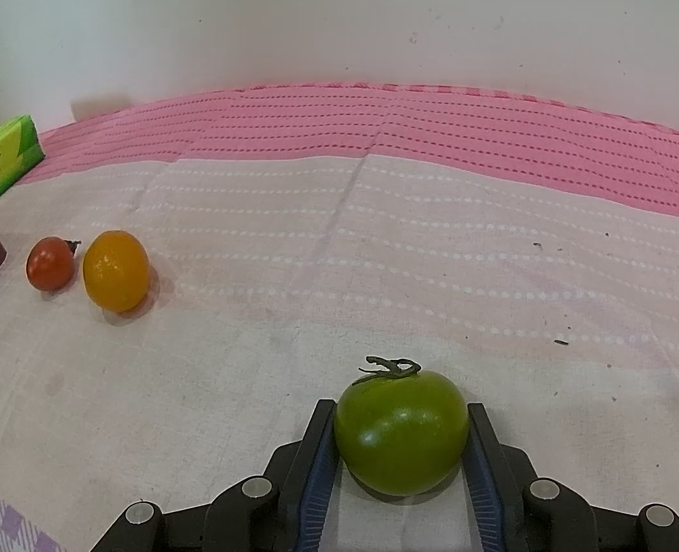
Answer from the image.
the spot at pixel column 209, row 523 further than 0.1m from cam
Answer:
Nope.
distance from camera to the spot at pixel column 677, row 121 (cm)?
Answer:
It's roughly 26.9cm from the lens.
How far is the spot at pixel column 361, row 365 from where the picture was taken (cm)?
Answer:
14.0cm.
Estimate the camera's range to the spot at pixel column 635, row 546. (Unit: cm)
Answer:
I'd say 4.9cm.
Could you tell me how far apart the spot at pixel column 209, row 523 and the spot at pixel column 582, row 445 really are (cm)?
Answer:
It's about 11.5cm.
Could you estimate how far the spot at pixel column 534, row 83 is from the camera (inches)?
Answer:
Looks like 12.1in.
